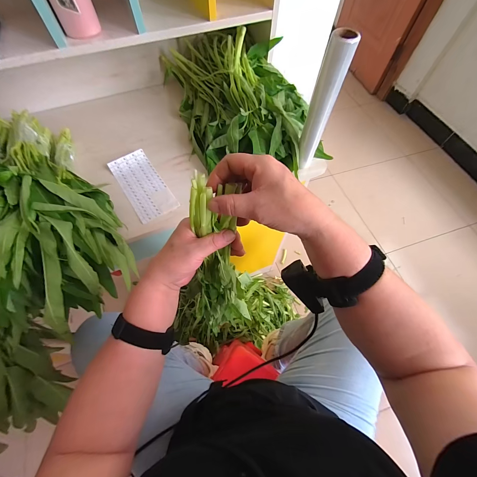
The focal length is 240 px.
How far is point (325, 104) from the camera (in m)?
0.432
